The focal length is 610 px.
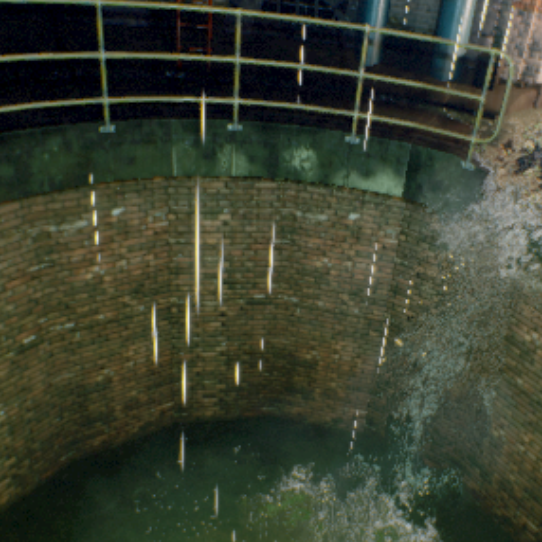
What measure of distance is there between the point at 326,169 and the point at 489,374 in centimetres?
355

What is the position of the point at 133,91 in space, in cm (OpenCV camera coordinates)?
(-170, -228, 814)

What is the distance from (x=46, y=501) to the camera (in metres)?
9.11

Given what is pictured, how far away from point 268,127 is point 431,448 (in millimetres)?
5440

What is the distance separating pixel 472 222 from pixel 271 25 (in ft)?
16.3

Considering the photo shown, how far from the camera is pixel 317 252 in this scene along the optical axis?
8587 mm

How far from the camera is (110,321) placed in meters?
8.49

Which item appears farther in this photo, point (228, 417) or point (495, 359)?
point (228, 417)

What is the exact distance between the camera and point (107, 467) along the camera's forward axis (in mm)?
9671

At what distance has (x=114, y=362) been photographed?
8.84m

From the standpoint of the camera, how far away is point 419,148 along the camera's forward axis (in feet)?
23.6

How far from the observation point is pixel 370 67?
9.75 metres

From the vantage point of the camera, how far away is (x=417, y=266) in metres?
8.14

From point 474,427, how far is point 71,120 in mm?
6579

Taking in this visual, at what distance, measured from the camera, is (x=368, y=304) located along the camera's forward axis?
8.77 m

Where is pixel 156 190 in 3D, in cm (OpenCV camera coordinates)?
(-139, -101, 795)

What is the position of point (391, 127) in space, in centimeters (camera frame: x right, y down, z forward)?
(159, -184, 775)

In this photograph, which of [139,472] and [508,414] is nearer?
[508,414]

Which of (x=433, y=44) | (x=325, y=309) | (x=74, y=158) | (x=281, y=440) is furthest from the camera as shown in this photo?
(x=281, y=440)

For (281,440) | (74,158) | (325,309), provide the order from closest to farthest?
1. (74,158)
2. (325,309)
3. (281,440)

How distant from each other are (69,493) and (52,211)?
454cm

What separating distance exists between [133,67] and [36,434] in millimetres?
5188

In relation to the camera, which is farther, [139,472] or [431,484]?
[139,472]
